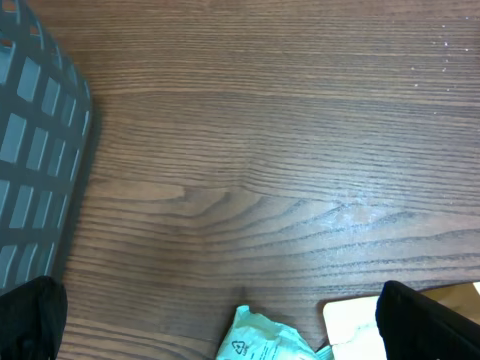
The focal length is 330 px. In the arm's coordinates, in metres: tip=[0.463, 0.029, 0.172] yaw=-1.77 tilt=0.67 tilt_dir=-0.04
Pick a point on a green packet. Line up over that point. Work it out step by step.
Green packet: at (261, 339)
Spot straight below the gripper: (242, 264)
Error right in the picture ≈ 0.014 m
Error up in the picture ≈ -0.051 m
Picture right, in the arm's axes = (cos(yaw), sin(yaw)) = (cos(-1.77), sin(-1.77)) = (-0.198, -0.980)
Picture up, in the arm's axes = (-sin(yaw), cos(yaw)) = (0.980, -0.198)
Move = error right × picture right + error up × picture up = 0.014 × (-0.198, -0.980) + (-0.051) × (0.980, -0.198) = (-0.053, -0.004) m
Goal = tip + move = (0.463, 0.029) + (-0.053, -0.004) = (0.410, 0.025) m
Distance to move = √((-0.053)² + (-0.004)²) = 0.053 m
Lined up to begin with (within 0.02 m)? 0.053 ≥ 0.02, so no
